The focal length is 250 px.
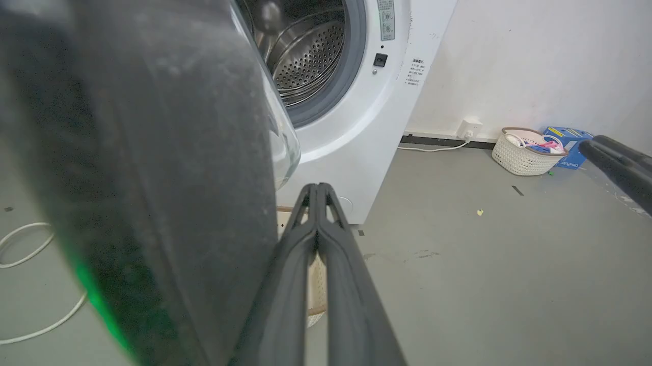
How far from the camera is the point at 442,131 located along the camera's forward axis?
1.223 m

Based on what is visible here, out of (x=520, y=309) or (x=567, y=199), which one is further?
(x=567, y=199)

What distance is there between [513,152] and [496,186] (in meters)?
0.233

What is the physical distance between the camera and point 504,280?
703mm

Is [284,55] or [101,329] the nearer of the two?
[101,329]

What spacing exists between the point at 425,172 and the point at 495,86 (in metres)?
0.522

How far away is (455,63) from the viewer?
1010 millimetres

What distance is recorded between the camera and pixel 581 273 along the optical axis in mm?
760

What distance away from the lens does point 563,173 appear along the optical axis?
4.135ft

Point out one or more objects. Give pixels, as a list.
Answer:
- door (153, 168)

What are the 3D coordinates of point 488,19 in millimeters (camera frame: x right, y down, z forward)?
(633, -605, 915)

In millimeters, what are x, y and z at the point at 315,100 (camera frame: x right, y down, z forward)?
(-16, -155, 502)

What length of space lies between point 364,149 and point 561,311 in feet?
2.363

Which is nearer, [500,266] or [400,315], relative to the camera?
[400,315]

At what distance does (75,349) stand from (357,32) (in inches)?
29.97

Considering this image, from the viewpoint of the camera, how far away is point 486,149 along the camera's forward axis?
4.333 ft

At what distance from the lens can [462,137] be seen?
1230mm

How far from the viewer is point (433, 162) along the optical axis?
3.729 ft
